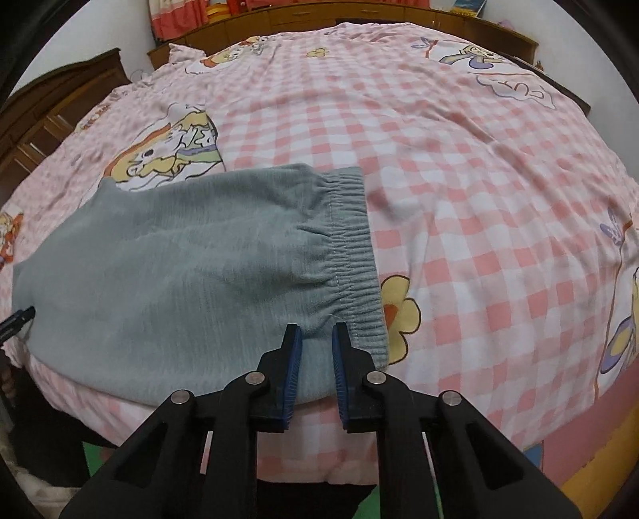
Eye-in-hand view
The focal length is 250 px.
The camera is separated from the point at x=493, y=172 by 172mm.
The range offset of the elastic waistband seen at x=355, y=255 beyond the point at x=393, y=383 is 54mm.
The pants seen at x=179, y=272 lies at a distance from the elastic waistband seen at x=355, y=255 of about 108mm.
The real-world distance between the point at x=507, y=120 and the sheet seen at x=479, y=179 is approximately 151mm.
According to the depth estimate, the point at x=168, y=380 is 113mm from the camera.
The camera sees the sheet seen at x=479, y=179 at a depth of 168mm.
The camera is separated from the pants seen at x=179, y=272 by 138mm.
